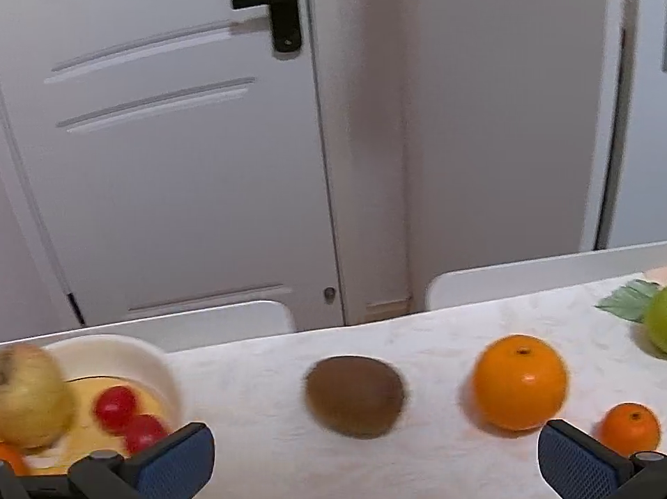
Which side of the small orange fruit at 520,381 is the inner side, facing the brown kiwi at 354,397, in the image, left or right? left
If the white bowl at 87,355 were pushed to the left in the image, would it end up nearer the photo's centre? no
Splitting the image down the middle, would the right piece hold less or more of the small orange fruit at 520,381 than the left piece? more
